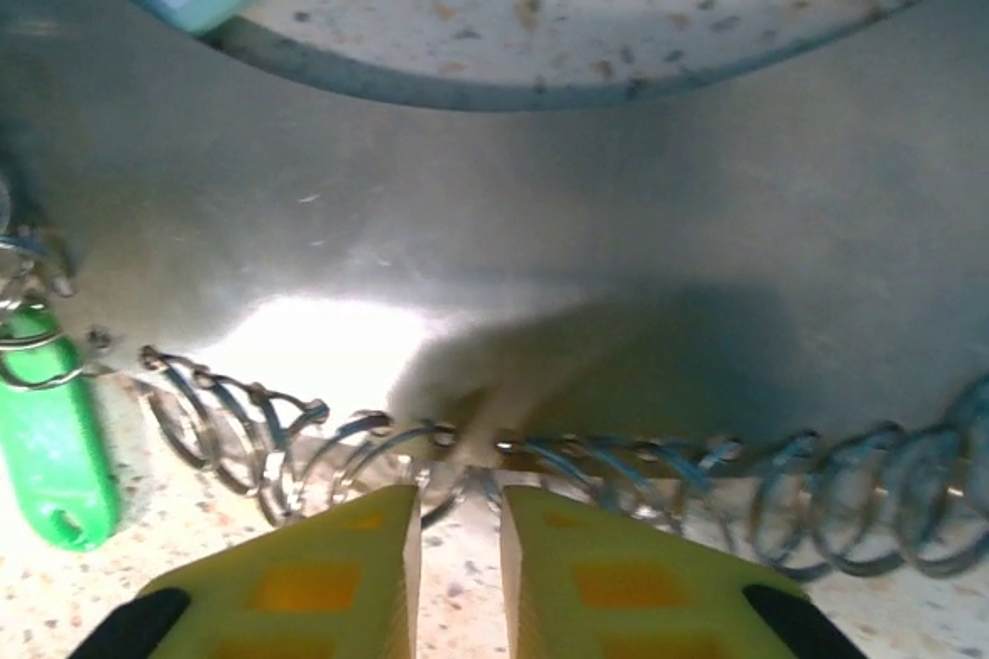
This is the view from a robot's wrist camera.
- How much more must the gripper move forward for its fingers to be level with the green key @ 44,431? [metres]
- about 0.025 m
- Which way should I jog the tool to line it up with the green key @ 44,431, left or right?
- left
